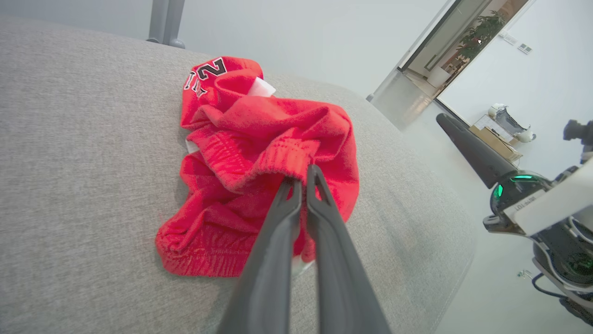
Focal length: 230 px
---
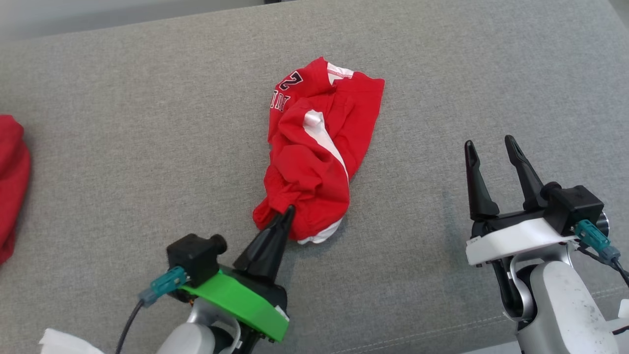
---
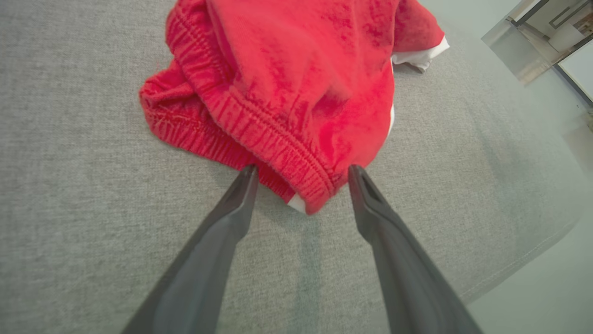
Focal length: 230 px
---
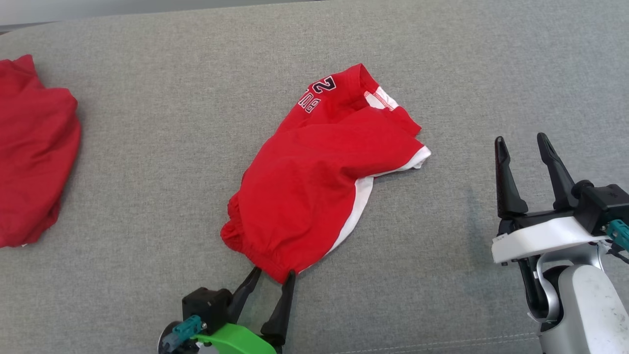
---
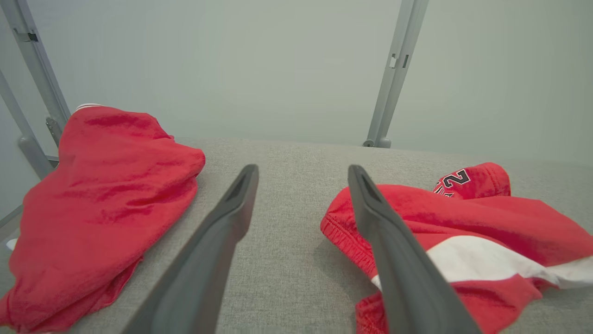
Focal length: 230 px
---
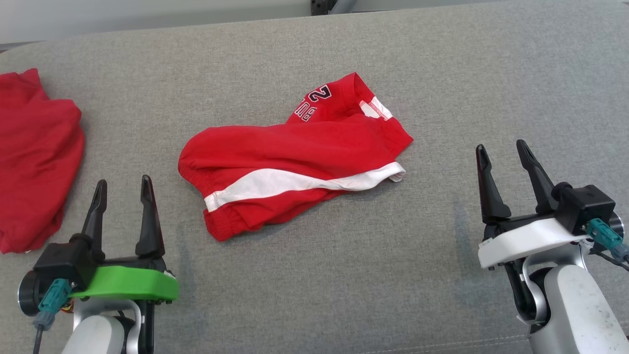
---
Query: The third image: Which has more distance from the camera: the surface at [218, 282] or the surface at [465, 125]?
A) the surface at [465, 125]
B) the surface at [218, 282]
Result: A
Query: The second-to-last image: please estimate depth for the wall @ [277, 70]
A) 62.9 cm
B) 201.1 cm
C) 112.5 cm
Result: A
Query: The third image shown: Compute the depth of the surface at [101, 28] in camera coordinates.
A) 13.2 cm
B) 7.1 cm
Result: A
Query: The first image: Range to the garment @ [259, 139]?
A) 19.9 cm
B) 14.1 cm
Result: B
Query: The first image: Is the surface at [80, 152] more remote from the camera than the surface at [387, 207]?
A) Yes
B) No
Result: B
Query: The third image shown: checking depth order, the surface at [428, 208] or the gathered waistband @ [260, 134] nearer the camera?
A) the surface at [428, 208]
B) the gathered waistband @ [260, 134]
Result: B
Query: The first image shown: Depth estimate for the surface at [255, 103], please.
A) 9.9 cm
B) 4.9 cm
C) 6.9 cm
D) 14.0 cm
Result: D
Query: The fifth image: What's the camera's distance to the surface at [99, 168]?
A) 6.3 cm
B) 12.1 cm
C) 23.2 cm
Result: C
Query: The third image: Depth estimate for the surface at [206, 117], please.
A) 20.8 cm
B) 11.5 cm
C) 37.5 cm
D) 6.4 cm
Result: B
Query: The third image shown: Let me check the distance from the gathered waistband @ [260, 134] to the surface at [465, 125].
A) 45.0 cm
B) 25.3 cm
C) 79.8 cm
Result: B
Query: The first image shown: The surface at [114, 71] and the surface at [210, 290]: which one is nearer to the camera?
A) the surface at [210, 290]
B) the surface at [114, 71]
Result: A
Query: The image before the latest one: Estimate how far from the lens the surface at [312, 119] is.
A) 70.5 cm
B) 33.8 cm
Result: A
